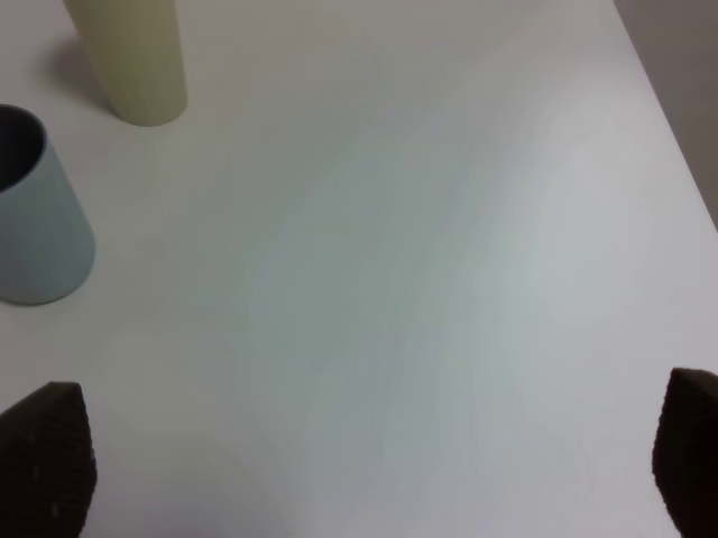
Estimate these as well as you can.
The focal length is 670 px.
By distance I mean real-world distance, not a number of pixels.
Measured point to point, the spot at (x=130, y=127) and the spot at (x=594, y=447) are 33.4 cm apart.
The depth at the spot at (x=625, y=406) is 34.5 cm.
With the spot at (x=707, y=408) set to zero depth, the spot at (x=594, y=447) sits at 22.5 cm.
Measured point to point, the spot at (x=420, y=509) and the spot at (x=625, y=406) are 12.1 cm apart.
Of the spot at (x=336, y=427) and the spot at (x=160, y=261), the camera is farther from the spot at (x=160, y=261).
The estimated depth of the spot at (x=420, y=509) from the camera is 30.5 cm.
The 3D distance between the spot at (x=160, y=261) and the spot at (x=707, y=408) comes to 31.9 cm.
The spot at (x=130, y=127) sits 43.8 cm from the camera.
